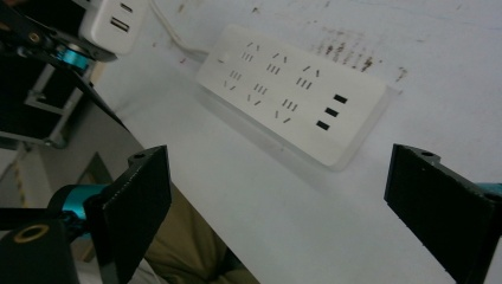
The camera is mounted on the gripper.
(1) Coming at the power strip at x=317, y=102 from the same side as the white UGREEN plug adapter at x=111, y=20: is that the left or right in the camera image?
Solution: left
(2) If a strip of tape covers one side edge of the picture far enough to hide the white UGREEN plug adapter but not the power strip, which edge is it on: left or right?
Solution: left
